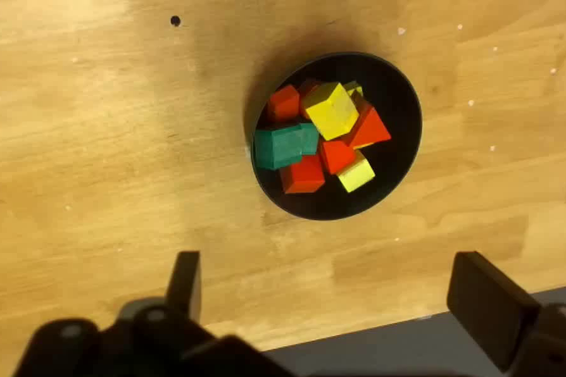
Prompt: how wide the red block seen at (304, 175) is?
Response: Approximately 4.5 cm.

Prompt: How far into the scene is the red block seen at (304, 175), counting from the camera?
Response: Approximately 49.2 cm.

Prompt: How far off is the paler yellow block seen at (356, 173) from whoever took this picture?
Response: Approximately 48.9 cm.

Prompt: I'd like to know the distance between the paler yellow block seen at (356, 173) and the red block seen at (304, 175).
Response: Approximately 5.4 cm.

